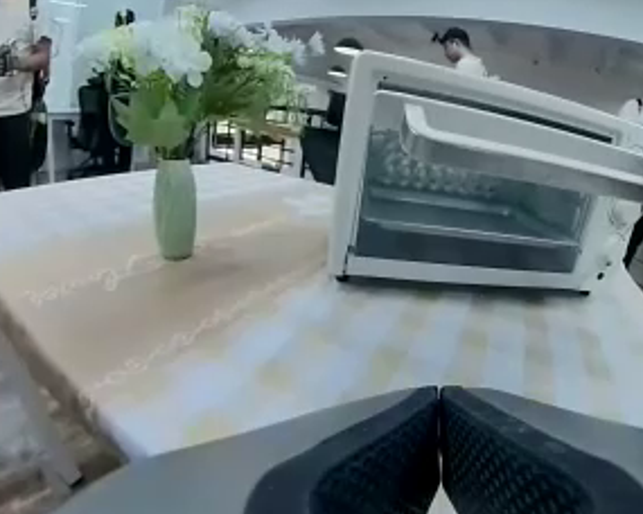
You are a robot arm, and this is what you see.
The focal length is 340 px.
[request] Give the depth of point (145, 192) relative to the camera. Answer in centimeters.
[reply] 79 centimeters.
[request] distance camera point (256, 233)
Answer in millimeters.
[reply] 614 millimeters.
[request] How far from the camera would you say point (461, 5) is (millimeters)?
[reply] 2883 millimeters.
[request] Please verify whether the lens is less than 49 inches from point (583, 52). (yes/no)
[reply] No.
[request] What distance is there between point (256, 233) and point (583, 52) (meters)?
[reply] 4.59 meters.
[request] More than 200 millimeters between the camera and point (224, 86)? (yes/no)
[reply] Yes.
